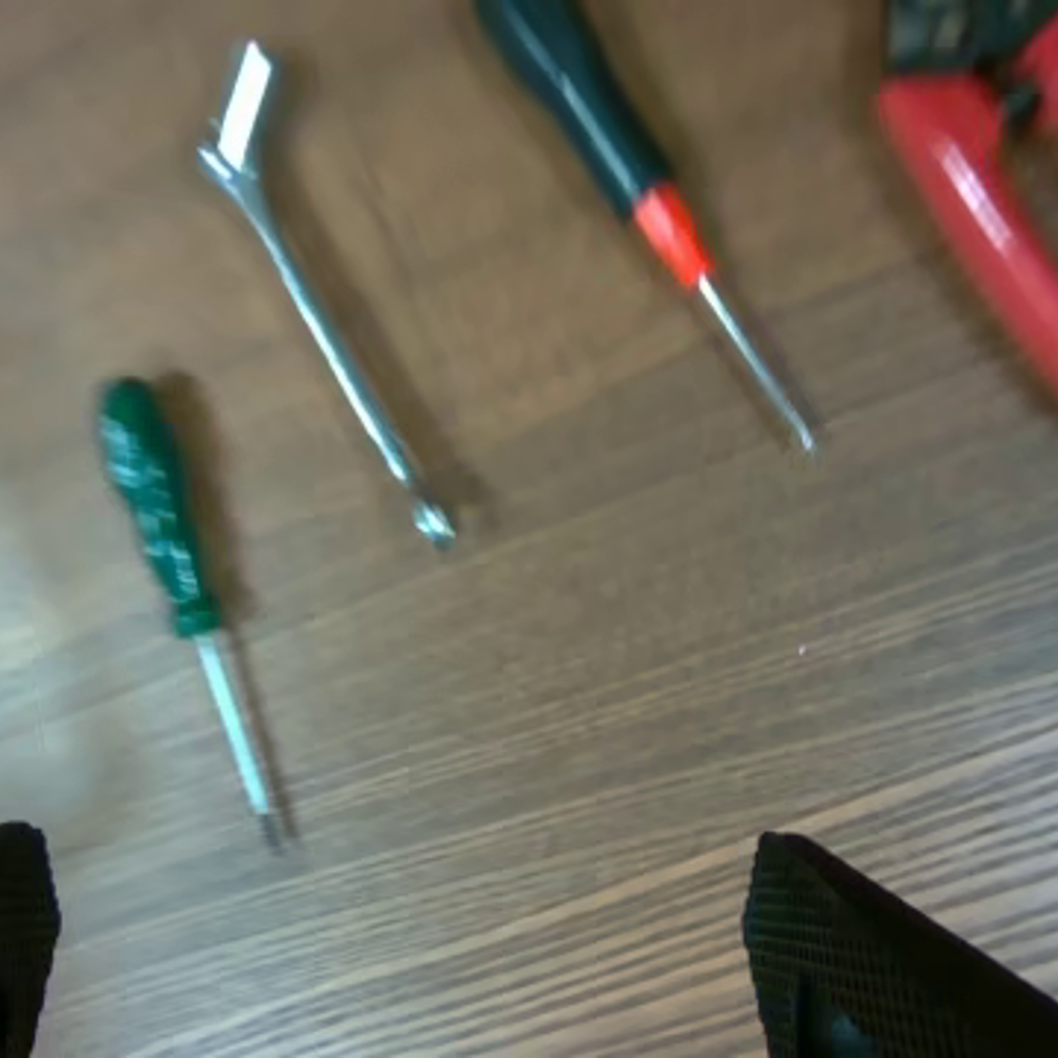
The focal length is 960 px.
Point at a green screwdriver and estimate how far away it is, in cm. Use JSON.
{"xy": [136, 439], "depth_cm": 25.2}
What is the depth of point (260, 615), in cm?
26.5
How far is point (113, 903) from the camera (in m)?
0.28
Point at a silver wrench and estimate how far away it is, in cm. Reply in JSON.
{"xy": [227, 157], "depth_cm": 25.2}
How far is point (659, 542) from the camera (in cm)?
24.4
